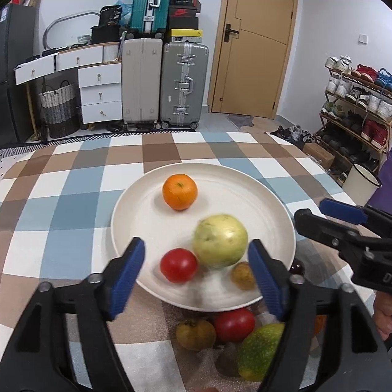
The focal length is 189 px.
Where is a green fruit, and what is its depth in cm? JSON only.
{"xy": [220, 240], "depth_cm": 15.0}
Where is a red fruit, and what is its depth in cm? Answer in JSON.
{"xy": [178, 265], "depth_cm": 15.1}
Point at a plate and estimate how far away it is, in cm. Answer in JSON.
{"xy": [128, 211], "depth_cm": 20.7}
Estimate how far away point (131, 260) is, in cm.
8.8
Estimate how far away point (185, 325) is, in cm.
11.7
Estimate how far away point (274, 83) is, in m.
1.893
